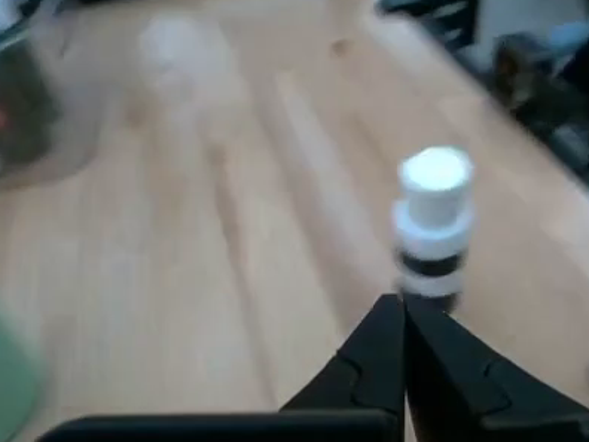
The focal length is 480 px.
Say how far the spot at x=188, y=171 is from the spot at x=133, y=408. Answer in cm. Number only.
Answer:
18.2
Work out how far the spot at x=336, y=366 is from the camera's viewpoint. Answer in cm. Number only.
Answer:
7.0
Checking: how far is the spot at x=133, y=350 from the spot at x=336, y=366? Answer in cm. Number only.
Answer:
23.1
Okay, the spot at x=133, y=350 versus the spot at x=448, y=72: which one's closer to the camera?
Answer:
spot at x=133, y=350
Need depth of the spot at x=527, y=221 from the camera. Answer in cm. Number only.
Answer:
29.4
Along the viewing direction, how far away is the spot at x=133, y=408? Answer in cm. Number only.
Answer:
25.2
